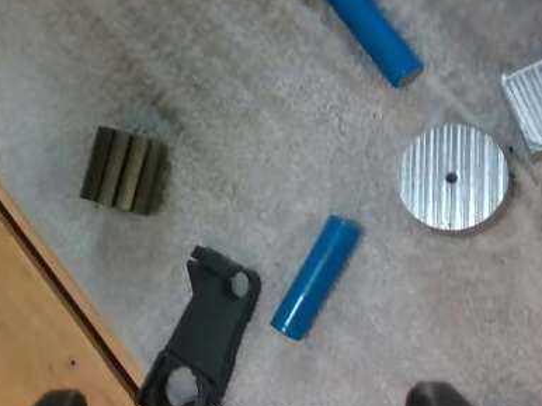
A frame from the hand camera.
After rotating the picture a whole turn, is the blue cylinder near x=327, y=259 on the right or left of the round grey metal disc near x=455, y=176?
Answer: left
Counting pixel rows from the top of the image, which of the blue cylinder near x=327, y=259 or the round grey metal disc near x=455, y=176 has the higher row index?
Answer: the blue cylinder
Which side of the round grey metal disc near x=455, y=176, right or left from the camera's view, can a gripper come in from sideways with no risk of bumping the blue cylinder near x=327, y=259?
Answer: right
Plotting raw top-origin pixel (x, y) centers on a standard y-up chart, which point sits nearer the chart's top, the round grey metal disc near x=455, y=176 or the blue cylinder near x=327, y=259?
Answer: the blue cylinder
